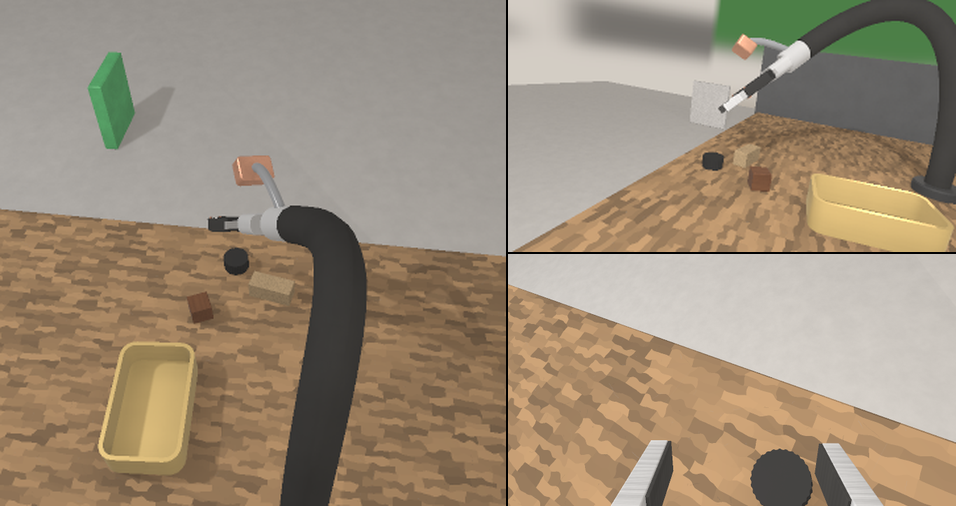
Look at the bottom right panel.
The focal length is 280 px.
- up-down alignment to the cap, tool frame: down by 66 mm
- gripper approach offset of the cap: 65 mm
- end effector lateral offset to the cap: right by 29 mm
